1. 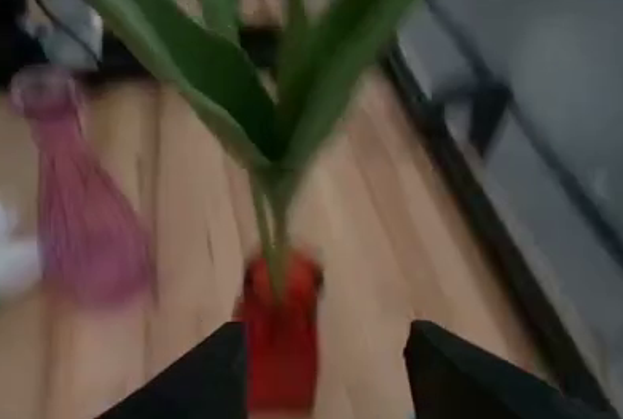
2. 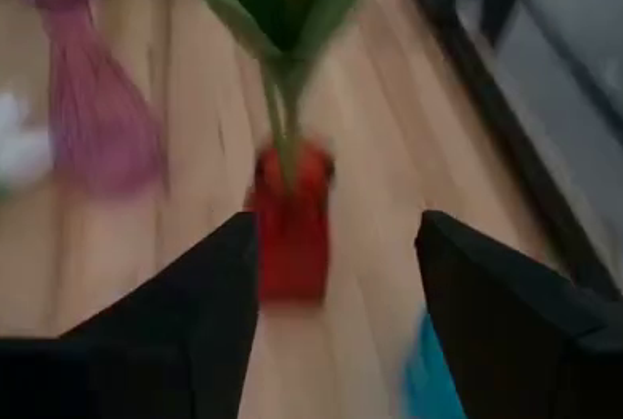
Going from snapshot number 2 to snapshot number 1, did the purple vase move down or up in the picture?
down
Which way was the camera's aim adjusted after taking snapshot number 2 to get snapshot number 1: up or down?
up
